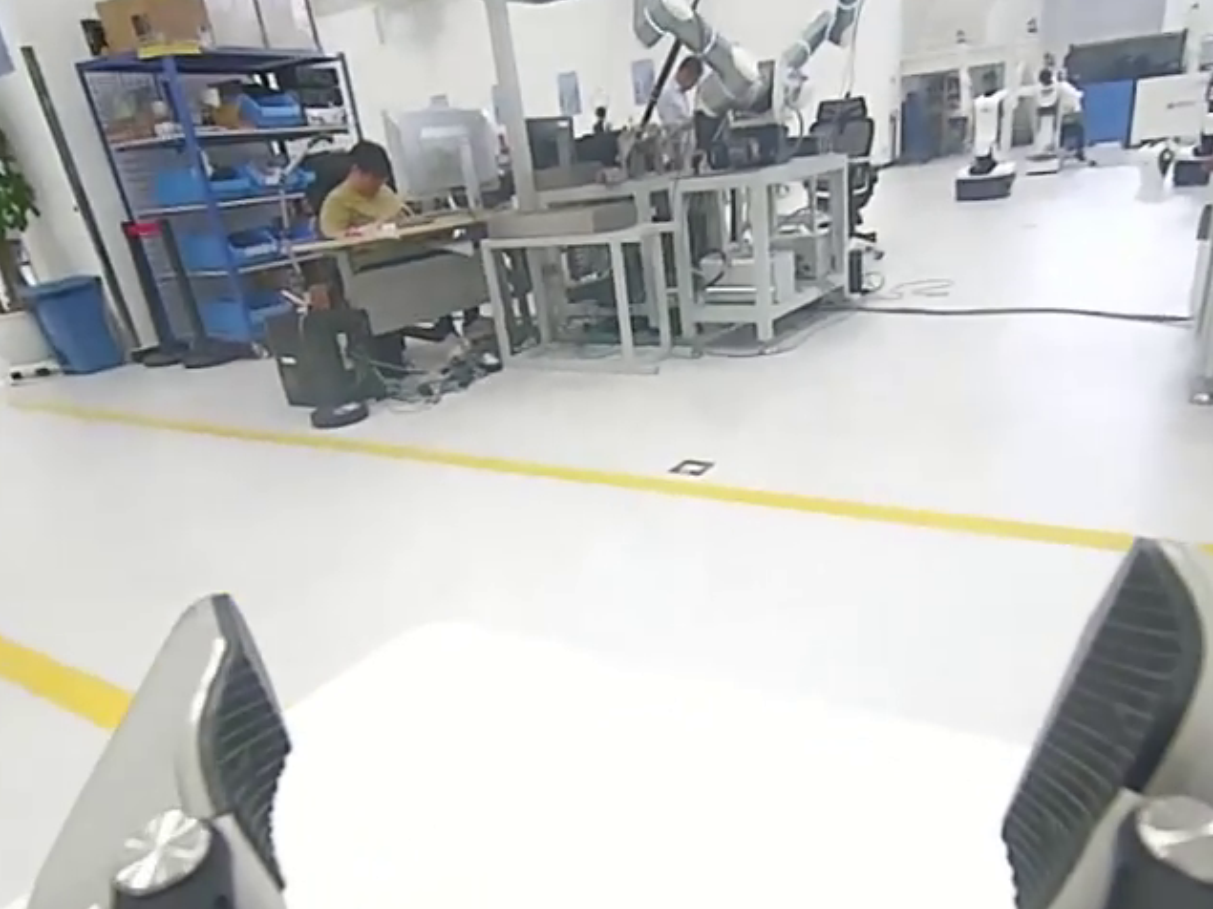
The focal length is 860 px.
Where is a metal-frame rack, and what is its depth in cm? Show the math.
Position in the image: (212, 195)
Edges: (215, 47), (238, 346)
Span in the image = √((238 - 215)² + (346 - 47)²) = 300 px
Physical span ≈ 159.1 cm
Distance = focal length · physical span / span in the image = 860 · 159.1 / 300 = 456.1 cm
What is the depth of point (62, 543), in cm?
275.4
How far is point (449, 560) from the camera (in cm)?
238.5
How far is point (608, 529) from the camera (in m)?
2.462
